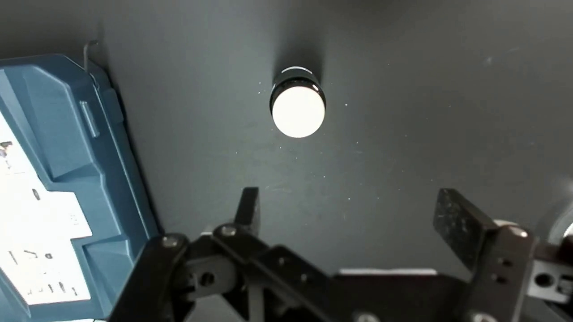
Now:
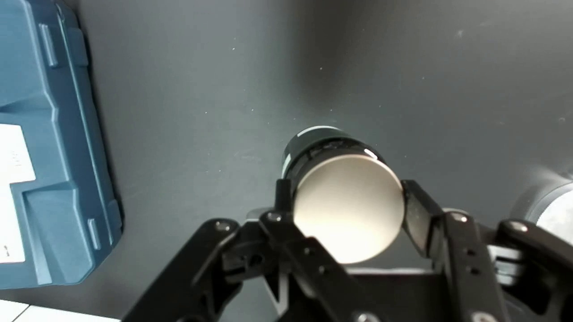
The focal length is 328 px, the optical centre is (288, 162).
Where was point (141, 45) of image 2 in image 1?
[170, 97]
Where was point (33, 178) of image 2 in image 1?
[90, 234]
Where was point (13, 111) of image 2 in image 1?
[66, 180]
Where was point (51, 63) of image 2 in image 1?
[94, 135]
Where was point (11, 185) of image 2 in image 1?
[72, 240]
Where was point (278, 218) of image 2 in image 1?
on the gripper
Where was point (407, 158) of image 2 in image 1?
[434, 181]
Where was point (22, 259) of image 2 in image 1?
[88, 297]
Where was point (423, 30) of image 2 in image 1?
[450, 60]
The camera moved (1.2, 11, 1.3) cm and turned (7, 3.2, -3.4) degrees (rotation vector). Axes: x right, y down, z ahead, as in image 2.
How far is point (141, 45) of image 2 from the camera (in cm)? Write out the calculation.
In image 1: (170, 97)
Lens distortion: small
Without the rotation = (170, 97) rotated by (-7, -3.2, 3.4) degrees = (154, 129)
Parallax in y = 129 - 45 = 84 px
Pixels from centre = 129 - 162 = -33 px
Depth = (focal length · move down - pixels from centre · move ahead) / parallax = (328 · 11 - (-33) · 1.3) / 84 = (3608 - (-42.9)) / 84 = 3650.9 / 84 = 43.5 cm
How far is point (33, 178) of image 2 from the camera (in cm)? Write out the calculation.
In image 1: (90, 234)
Lens distortion: small
Without the rotation = (90, 234) rotated by (-7, -3.2, 3.4) degrees = (51, 267)
Parallax in y = 267 - 178 = 89 px
Pixels from centre = 267 - 162 = 105 px
Depth = (focal length · move down - pixels from centre · move ahead) / parallax = (328 · 11 - 105 · 1.3) / 89 = (3608 - 136.5) / 89 = 3471.5 / 89 = 39.0 cm
